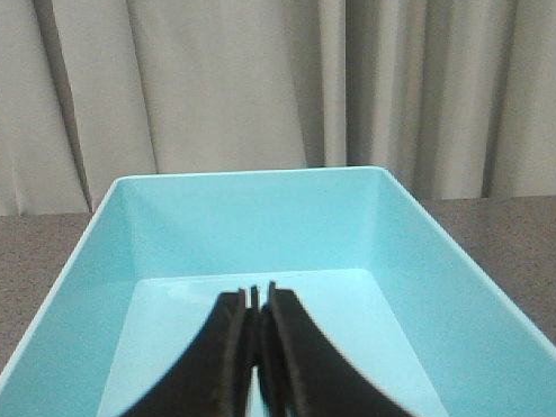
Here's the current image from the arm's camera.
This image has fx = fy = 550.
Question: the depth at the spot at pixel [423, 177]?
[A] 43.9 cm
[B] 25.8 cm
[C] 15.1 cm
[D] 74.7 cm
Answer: [D]

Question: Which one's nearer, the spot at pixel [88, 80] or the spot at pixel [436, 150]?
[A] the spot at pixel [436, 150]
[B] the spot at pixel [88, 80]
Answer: [B]

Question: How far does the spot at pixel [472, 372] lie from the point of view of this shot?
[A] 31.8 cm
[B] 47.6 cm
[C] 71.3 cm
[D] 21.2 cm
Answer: [A]

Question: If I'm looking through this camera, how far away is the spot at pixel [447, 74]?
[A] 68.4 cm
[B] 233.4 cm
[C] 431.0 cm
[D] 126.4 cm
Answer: [A]

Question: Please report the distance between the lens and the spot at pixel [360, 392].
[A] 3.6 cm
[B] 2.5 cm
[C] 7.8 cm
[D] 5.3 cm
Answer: [C]

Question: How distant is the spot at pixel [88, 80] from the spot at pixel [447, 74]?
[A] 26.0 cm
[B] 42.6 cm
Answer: [B]

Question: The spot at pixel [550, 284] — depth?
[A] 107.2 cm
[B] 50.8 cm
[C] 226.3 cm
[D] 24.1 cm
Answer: [B]

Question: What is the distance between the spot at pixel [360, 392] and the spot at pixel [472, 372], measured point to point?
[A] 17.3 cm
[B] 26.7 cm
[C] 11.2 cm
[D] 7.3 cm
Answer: [B]

